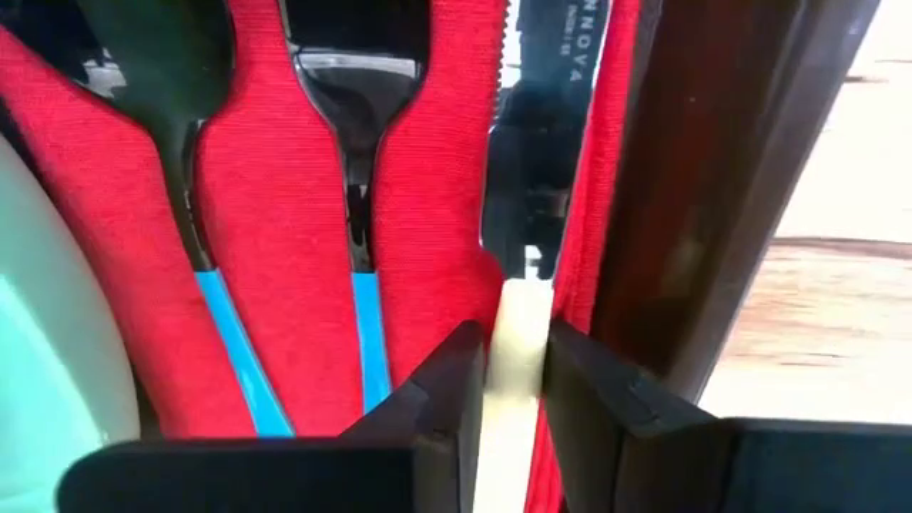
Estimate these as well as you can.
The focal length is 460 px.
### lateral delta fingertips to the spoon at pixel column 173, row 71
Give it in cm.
6.0 cm to the left

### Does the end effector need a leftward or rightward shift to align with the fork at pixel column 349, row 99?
Left

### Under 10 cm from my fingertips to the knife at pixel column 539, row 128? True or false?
True

